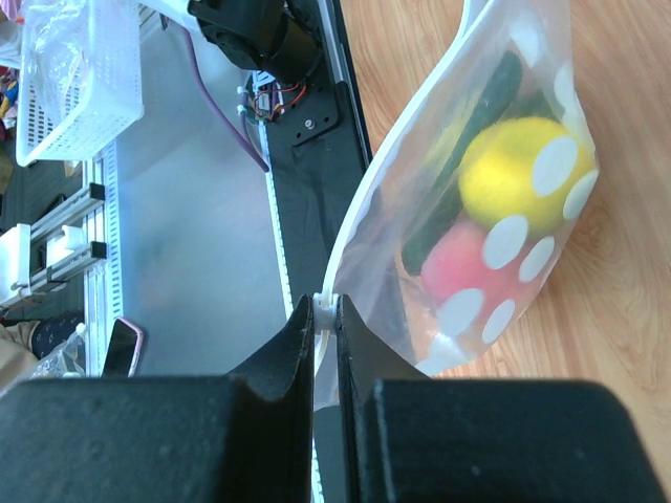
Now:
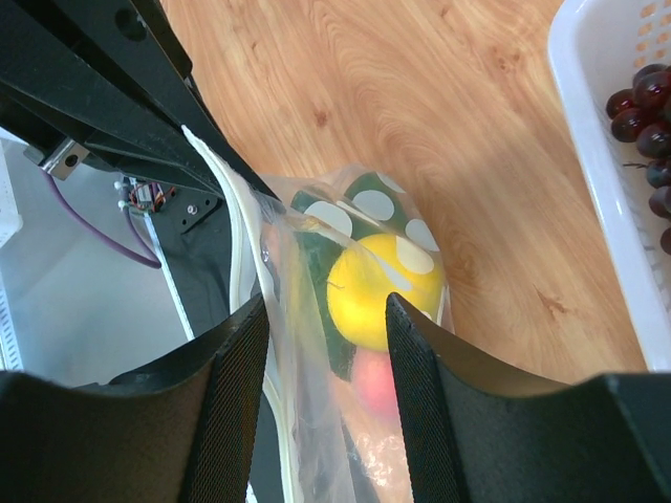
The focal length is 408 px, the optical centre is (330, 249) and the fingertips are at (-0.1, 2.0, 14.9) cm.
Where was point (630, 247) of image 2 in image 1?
out of view
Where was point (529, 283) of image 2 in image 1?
[664, 263]
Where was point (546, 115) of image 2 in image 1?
out of view
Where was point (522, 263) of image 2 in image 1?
[661, 238]
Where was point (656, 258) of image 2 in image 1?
out of view
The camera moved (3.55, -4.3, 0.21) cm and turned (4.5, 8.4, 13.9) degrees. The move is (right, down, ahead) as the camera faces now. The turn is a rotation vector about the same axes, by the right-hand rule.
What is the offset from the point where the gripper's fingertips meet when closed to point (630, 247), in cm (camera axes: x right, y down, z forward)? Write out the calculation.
Same point in image 1: out of view, so can't triangulate
Estimated depth ≈ 19.1 cm
Right of the camera ≈ 14.3 cm
Down from the camera ≈ -0.1 cm
From the fingertips = (right, down, depth) - fingertips = (14.3, -0.1, 19.1) - (-0.1, 2.0, 14.9) = (14.4, -2.1, 4.2) cm
Between the fingers? no
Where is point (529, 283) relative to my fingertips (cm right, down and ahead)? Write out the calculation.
Same point in image 1: (664, 263)
Lens distortion: small
Corrected for the turn = (664, 263) rotated by (-4.5, -8.4, -13.9) degrees = (572, 226)
Disparity in y = 226 - 283 = -57 px
Pixels from centre = 226 - 249 = -23 px
Depth = (focal length × move down - pixels from centre × move ahead) / disparity = (408 × (-4.3) - (-23) × 0.21) / (-57) = (-1754.4 - (-4.83)) / (-57) = -1749.57 / (-57) = 30.7 cm
Right of the camera = (x - centre x) × depth / focal length = (529 - 330) × 30.7 / 408 = 15.0 cm
Down from the camera = (y - centre y) × depth / focal length = (283 - 249) × 30.7 / 408 = 2.6 cm
From the fingertips = (right, down, depth) - fingertips = (15.0, 2.6, 30.7) - (-0.1, 2.0, 14.9) = (15.1, 0.6, 15.8) cm
Between the fingers? no
